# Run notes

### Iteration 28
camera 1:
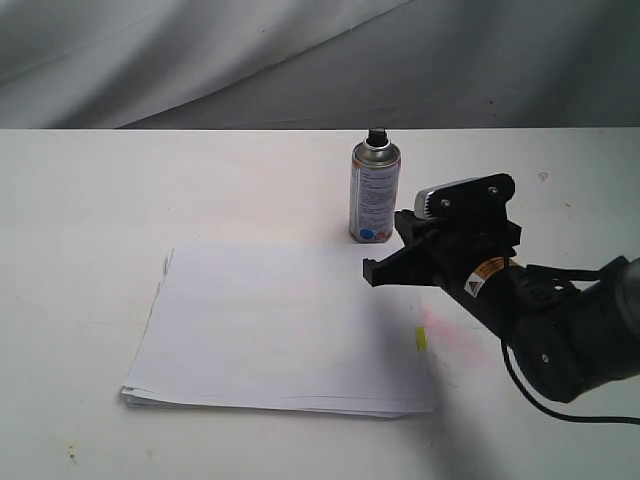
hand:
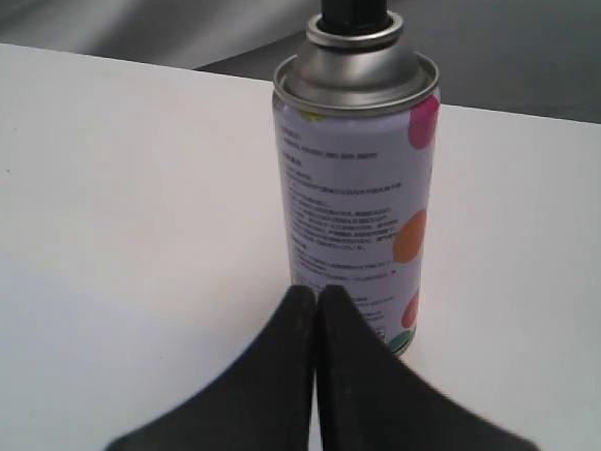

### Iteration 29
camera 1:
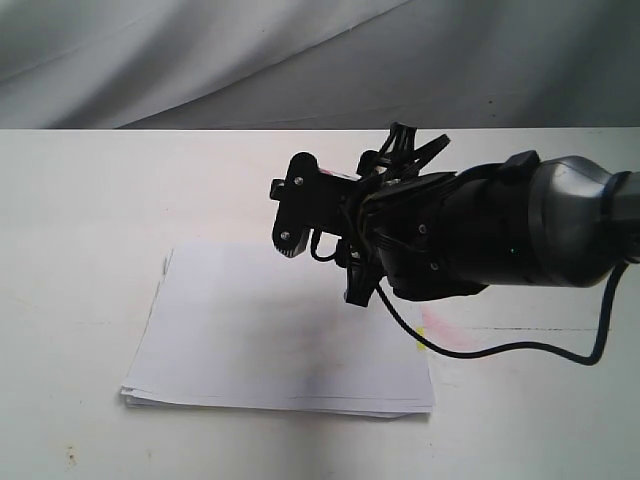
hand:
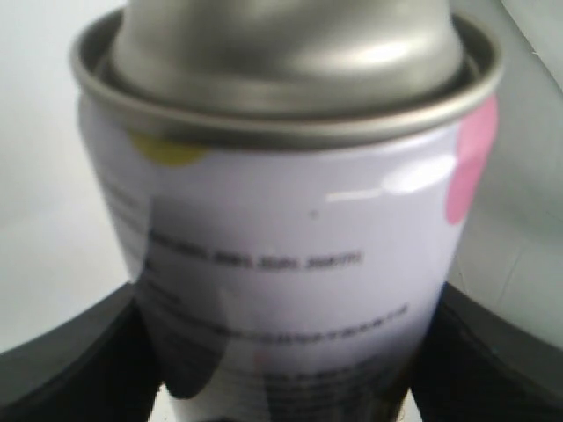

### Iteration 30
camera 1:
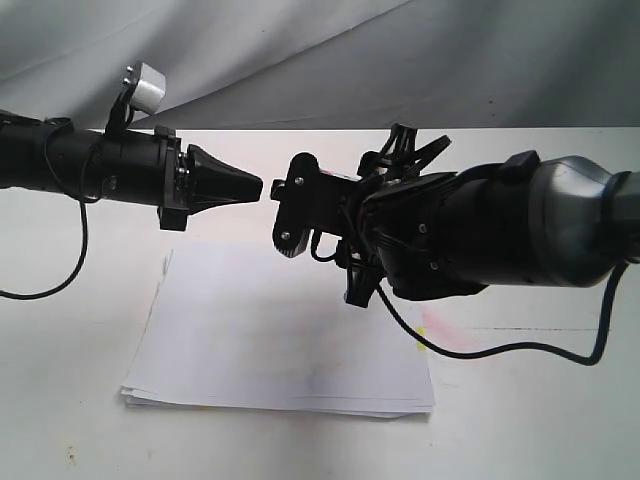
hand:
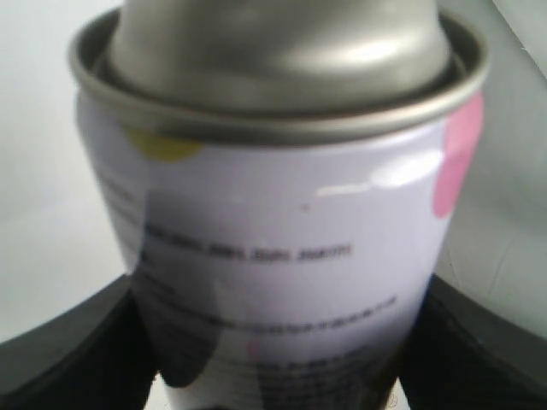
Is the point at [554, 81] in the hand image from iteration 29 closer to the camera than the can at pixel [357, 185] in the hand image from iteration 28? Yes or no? No.
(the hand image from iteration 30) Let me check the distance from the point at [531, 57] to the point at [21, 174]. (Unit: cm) 66.0
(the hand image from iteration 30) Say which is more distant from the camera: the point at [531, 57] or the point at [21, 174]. point at [531, 57]
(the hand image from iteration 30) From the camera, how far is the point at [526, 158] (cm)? 66.8
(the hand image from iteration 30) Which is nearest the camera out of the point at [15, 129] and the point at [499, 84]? point at [15, 129]
